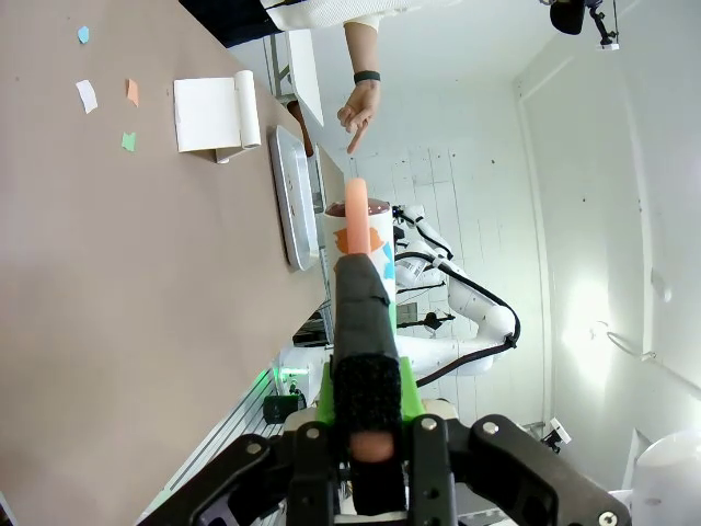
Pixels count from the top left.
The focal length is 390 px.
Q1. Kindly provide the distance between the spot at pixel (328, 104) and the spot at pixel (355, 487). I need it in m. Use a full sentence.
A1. The segment joining the spot at pixel (328, 104) and the spot at pixel (355, 487) has a length of 4.3 m.

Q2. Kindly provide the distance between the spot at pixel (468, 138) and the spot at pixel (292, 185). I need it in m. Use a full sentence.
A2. The segment joining the spot at pixel (468, 138) and the spot at pixel (292, 185) has a length of 3.3 m.

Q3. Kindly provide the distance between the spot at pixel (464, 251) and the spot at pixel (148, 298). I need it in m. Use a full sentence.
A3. The segment joining the spot at pixel (464, 251) and the spot at pixel (148, 298) has a length of 3.9 m.

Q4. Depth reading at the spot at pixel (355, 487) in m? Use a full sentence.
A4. Measured from the camera, the spot at pixel (355, 487) is 0.1 m away.

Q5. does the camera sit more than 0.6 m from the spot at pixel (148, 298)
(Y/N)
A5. N.

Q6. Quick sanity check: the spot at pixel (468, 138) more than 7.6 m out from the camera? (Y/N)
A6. N.

